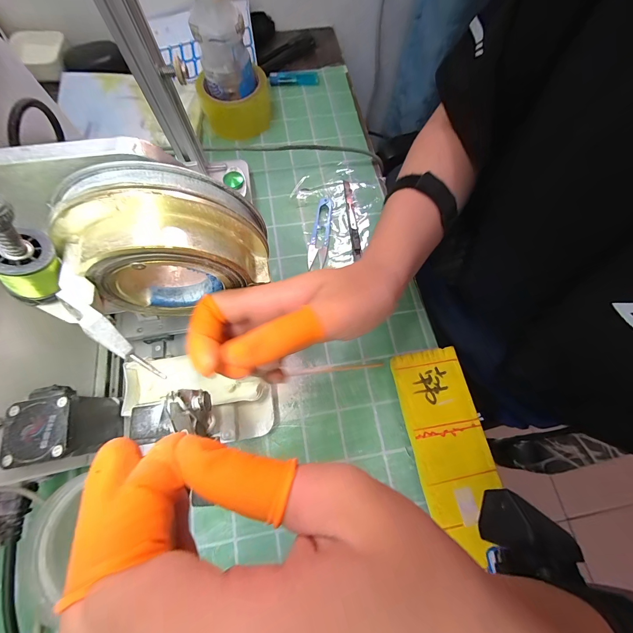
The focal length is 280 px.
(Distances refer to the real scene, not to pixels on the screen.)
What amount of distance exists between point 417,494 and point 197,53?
67.7cm

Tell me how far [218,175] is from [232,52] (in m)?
0.140

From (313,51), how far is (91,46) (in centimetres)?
35.3

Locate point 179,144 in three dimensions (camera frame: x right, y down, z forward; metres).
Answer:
(-0.151, -0.191, 0.310)

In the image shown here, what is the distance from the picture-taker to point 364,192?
1.280 ft

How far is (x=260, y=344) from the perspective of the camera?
15.1 cm

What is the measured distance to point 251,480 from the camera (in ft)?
0.331

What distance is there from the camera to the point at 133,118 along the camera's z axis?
41.1cm

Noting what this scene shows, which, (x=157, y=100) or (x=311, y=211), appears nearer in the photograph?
(x=157, y=100)

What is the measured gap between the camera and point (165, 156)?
5.76 inches

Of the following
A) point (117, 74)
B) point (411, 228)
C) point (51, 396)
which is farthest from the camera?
point (117, 74)

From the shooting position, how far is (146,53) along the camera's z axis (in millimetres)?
230

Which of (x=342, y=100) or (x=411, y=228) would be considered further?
(x=342, y=100)

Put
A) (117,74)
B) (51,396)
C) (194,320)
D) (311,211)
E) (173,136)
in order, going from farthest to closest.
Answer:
(117,74), (311,211), (173,136), (51,396), (194,320)

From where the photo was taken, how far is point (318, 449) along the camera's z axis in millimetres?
283

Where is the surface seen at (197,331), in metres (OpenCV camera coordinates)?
(-0.072, 0.009, 0.168)

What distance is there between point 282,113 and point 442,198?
0.320 meters

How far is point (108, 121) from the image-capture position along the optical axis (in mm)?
410

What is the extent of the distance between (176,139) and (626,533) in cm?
75.7

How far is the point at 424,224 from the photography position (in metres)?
0.255

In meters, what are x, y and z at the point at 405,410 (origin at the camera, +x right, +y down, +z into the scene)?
(0.087, 0.092, 0.274)

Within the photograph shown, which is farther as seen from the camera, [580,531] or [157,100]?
[580,531]

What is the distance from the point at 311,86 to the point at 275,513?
56.4cm
